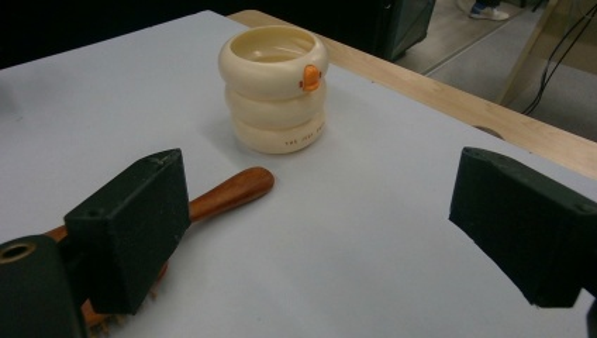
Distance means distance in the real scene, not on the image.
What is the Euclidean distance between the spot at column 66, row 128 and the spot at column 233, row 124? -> 202 millimetres
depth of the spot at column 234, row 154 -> 322 millimetres
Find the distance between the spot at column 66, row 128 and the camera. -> 352 millimetres
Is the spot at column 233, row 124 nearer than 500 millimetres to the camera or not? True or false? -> True
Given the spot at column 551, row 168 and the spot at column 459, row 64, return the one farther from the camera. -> The spot at column 459, row 64
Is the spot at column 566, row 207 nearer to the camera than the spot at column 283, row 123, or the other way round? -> The spot at column 566, row 207
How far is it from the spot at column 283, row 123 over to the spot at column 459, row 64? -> 2057 millimetres
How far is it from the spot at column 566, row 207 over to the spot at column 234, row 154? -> 287 millimetres
